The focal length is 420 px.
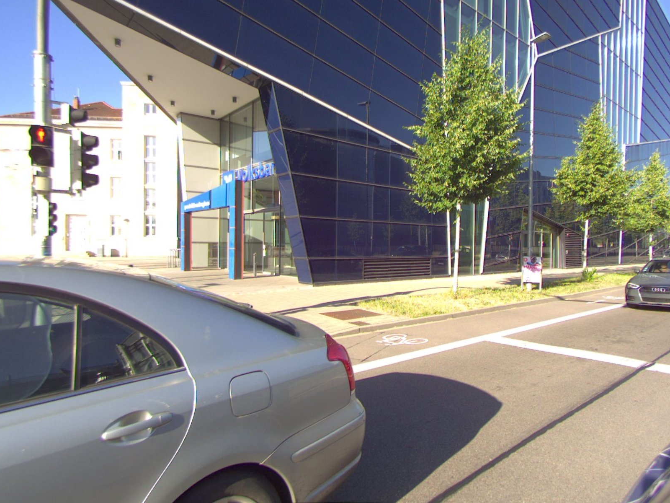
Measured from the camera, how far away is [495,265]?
2135 centimetres

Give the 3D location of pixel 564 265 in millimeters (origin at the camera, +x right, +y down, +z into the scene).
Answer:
(15080, 887, 27230)

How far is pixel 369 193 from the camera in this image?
15714mm

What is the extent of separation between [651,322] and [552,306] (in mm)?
2675

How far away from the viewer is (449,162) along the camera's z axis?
10334 mm

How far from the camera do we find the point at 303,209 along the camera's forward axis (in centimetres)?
1380

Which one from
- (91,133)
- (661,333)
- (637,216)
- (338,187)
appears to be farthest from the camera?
(637,216)

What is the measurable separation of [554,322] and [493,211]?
44.0ft

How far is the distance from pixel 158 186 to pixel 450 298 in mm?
33866

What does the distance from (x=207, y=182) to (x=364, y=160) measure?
11428mm

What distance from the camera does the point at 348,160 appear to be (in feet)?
49.2

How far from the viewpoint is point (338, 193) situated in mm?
14737

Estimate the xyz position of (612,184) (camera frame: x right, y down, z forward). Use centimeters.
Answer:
(1153, -268, 1711)

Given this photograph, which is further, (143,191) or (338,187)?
(143,191)

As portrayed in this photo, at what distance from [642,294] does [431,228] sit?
839 centimetres

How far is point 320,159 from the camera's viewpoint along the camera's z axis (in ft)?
46.7

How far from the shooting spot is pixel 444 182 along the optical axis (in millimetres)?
11422

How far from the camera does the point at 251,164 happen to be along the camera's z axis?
2038cm

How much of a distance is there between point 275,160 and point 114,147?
3268 cm

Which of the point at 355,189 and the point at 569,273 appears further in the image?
the point at 569,273

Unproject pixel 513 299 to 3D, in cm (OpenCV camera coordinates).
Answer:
(512, 133, 1191)

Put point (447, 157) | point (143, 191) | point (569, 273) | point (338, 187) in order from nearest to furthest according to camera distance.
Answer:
1. point (447, 157)
2. point (338, 187)
3. point (569, 273)
4. point (143, 191)

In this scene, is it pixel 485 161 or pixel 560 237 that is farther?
pixel 560 237
